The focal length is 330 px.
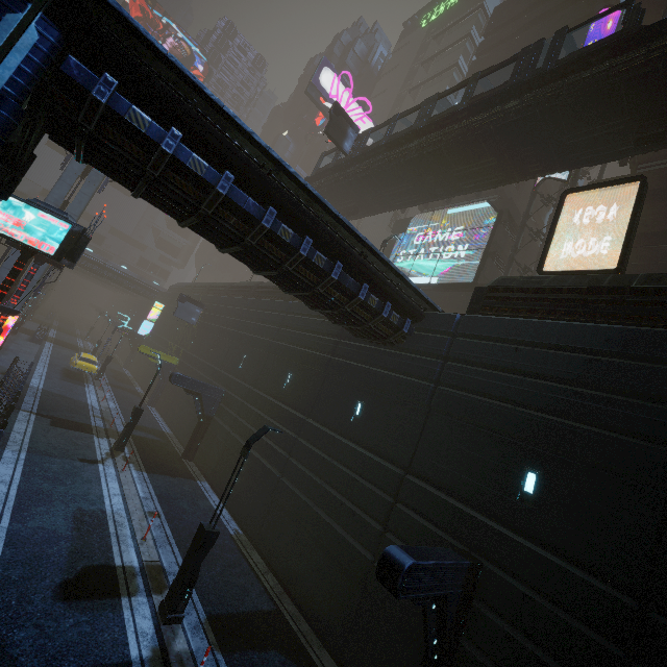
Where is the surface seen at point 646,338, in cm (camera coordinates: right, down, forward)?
(773, 12, 823)

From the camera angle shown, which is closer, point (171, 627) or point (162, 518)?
point (171, 627)

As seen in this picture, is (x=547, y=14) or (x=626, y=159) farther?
(x=547, y=14)

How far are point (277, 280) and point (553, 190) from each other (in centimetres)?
3673

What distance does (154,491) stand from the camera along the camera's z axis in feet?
51.8

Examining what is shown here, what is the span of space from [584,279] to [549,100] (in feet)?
33.0

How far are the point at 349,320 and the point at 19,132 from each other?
10.0 meters

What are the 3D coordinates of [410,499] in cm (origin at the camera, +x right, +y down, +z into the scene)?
(244, 530, 1063)

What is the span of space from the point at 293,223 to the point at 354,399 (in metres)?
7.99

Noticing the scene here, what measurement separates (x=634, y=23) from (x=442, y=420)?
17479mm

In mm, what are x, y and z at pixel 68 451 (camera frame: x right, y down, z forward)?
(-12700, 5664, 15969)

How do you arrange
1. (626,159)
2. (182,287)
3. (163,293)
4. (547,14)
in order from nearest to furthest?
(626,159), (547,14), (182,287), (163,293)

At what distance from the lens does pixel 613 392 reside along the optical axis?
8398mm

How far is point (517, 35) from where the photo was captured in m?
35.4

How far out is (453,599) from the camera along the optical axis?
7.78 metres

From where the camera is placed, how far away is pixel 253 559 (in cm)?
1376

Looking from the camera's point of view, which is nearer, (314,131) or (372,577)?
(372,577)

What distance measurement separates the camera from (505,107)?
54.1ft

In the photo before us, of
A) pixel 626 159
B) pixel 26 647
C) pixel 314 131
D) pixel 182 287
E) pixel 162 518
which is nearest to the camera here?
pixel 26 647

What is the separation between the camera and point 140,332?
43.3 m

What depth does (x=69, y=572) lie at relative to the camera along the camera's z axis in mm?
9273

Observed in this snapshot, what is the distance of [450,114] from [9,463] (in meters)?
26.3

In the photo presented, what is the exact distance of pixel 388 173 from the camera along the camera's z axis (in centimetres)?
2361
